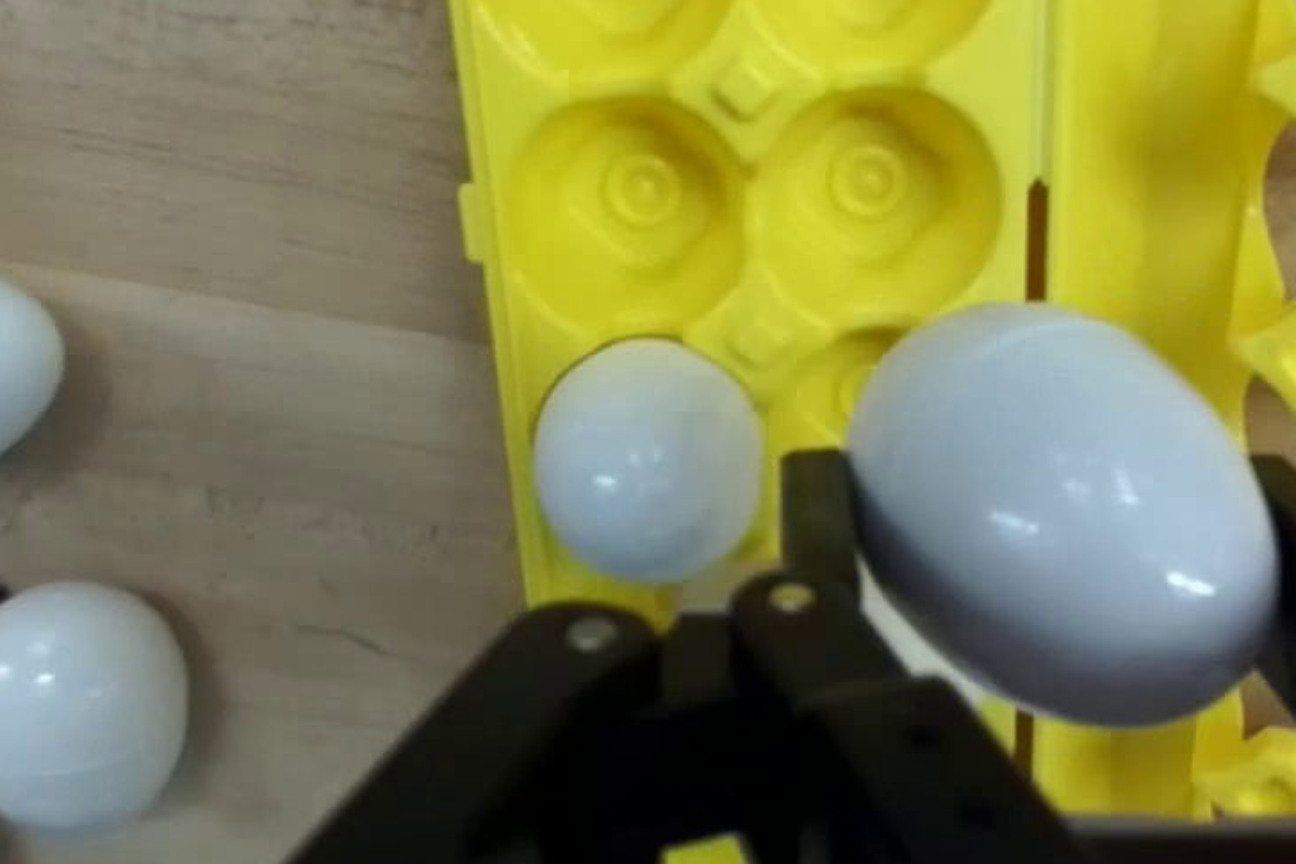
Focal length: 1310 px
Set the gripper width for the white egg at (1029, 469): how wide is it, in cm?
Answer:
roughly 5.5 cm
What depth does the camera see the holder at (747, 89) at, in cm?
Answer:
Roughly 23.3 cm.
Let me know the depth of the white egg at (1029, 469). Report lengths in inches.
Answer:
Roughly 5.7 in.
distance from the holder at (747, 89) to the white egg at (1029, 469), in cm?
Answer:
It's about 11.5 cm.
